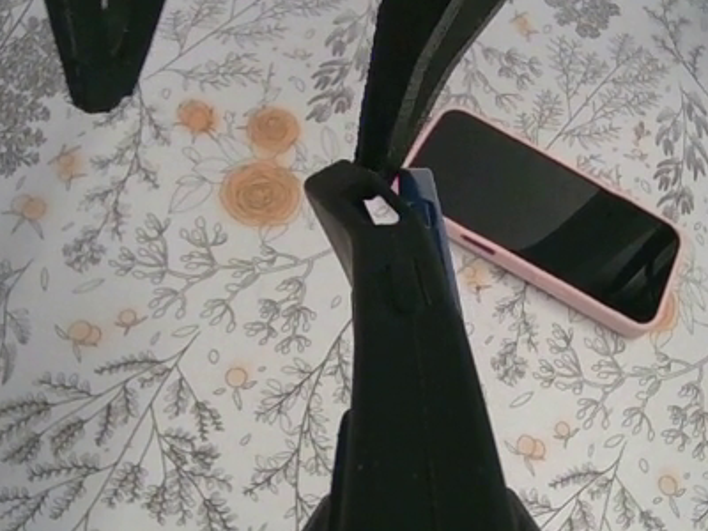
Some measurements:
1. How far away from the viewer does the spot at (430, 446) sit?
Roughly 7.9 cm.
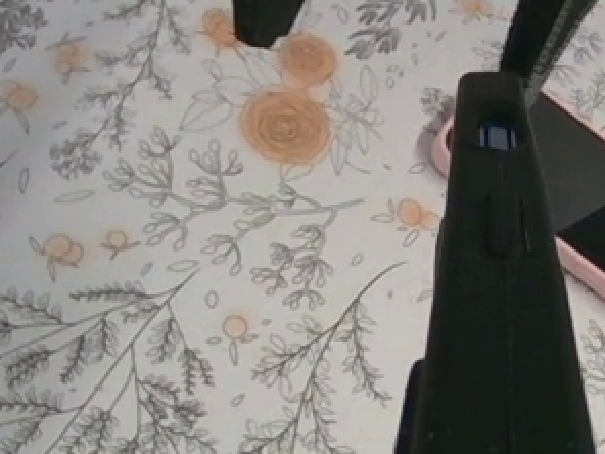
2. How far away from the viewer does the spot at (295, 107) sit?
Roughly 39.7 cm.
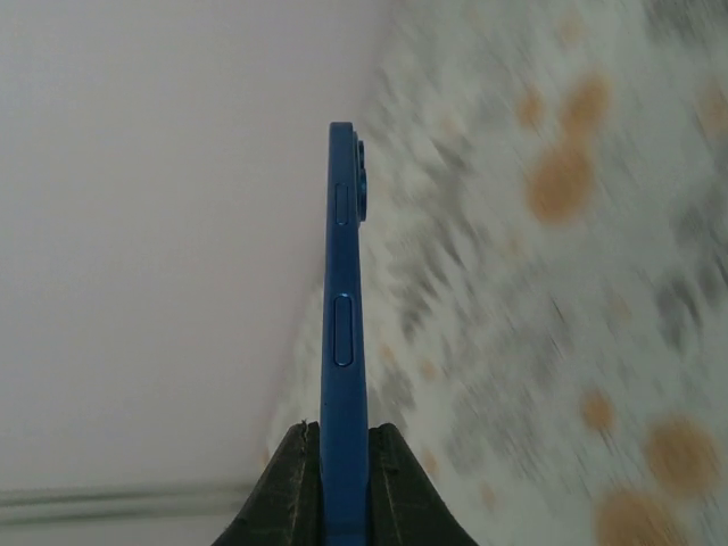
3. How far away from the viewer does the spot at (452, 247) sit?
Roughly 34.5 cm.
